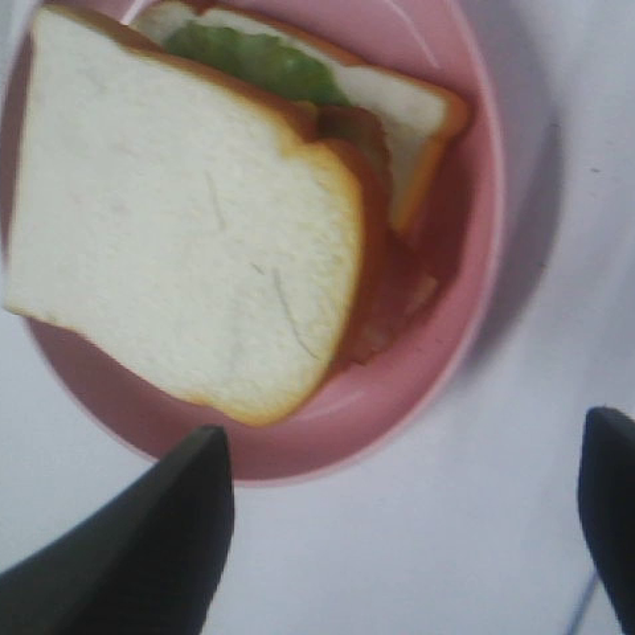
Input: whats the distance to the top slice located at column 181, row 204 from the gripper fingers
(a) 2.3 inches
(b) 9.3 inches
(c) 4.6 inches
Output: (c)
